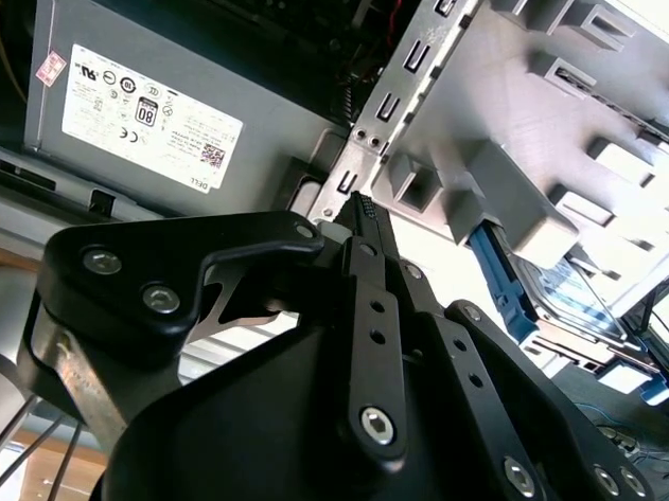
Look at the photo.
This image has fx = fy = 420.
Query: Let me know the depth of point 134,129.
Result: 7.6 inches
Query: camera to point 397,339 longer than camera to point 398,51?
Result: no
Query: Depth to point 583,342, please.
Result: 10.2 inches
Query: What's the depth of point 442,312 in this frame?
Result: 4.4 inches
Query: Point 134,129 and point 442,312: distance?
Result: 6.5 inches
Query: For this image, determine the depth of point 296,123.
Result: 7.5 inches
